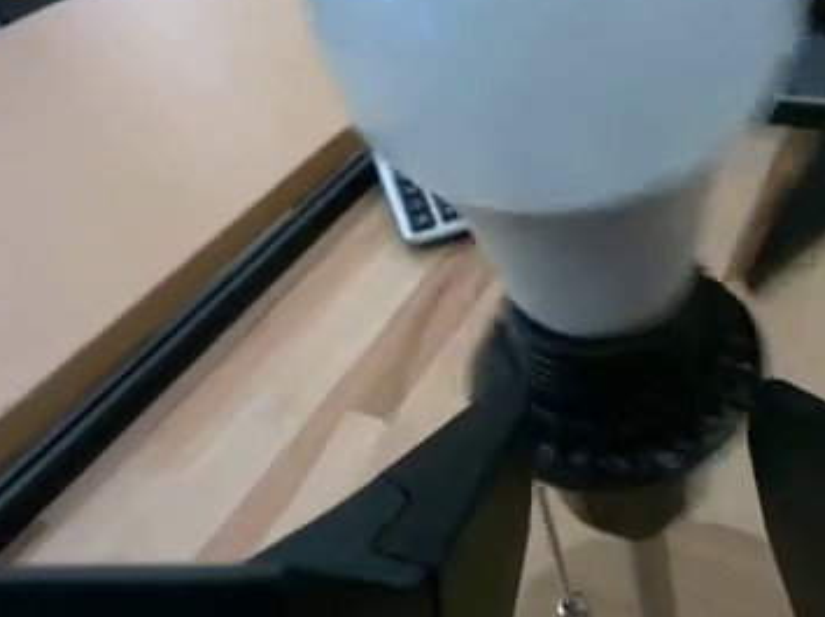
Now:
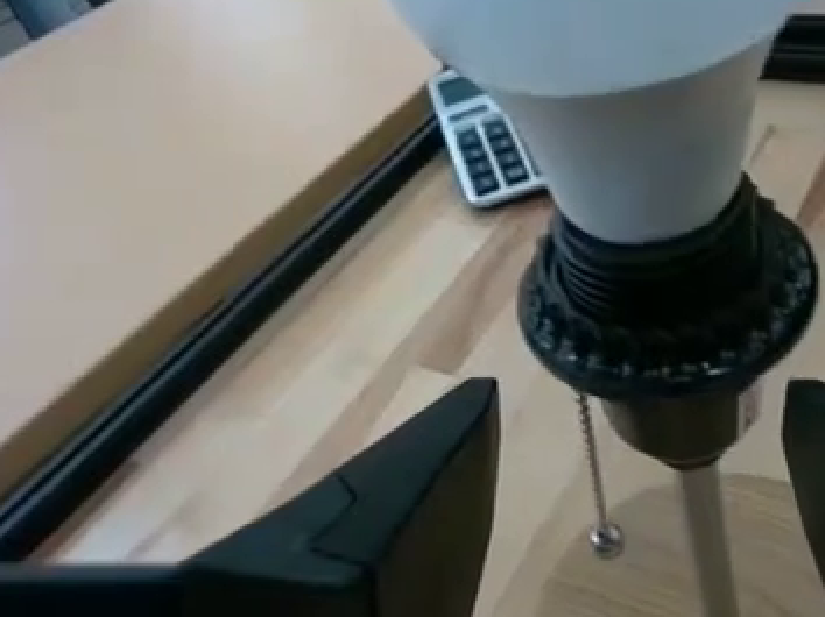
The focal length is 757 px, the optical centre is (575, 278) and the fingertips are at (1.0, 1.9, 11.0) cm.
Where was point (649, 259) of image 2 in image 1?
[605, 353]
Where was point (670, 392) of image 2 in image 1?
[625, 482]
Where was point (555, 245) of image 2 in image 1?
[508, 332]
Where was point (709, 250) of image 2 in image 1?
[664, 344]
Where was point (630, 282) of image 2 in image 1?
[586, 377]
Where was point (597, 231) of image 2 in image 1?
[553, 324]
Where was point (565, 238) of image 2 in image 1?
[518, 328]
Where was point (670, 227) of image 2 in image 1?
[623, 321]
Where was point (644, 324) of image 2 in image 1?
[601, 416]
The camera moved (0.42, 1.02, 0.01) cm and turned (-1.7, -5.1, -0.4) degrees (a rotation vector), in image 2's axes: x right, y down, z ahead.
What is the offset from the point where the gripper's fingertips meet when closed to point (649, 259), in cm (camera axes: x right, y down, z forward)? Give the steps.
In image 1: (605, 353)
Lens distortion: small
With the camera's turn undone = (605, 353) rotated by (1.7, 5.1, 0.4) degrees = (672, 331)
Parallax in y = 331 − 259 = 72 px
Pixels from centre = 331 − 278 = 53 px
Depth = (focal length × move down − pixels from centre × move ahead) / parallax = (757 × 1.02 − 53 × 0.01) / 72 = (772.14 − 0.53) / 72 = 771.61 / 72 = 10.7 cm
Right of the camera = (x − centre x) × depth / focal length = (649 − 575) × 10.7 / 757 = 1.0 cm
Down from the camera = (y − centre y) × depth / focal length = (259 − 278) × 10.7 / 757 = -0.3 cm
Offset = (right, down, depth) − fingertips = (1.0, -0.3, 10.7) − (1.0, 1.9, 11.0) = (0.0, -2.2, -0.3) cm
Between the fingers? no
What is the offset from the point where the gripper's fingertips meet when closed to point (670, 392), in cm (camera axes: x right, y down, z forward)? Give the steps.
In image 1: (625, 482)
Lens distortion: small
With the camera's turn undone = (625, 482) rotated by (1.7, 5.1, 0.4) degrees = (691, 461)
Parallax in y = 461 − 392 = 69 px
Pixels from centre = 461 − 278 = 183 px
Depth = (focal length × move down − pixels from centre × move ahead) / parallax = (757 × 1.02 − 183 × 0.01) / 69 = (772.14 − 1.83) / 69 = 770.31 / 69 = 11.2 cm
Right of the camera = (x − centre x) × depth / focal length = (670 − 575) × 11.2 / 757 = 1.4 cm
Down from the camera = (y − centre y) × depth / focal length = (392 − 278) × 11.2 / 757 = 1.7 cm
Offset = (right, down, depth) − fingertips = (1.4, 1.7, 11.2) − (1.0, 1.9, 11.0) = (0.4, -0.2, 0.2) cm
Between the fingers? yes
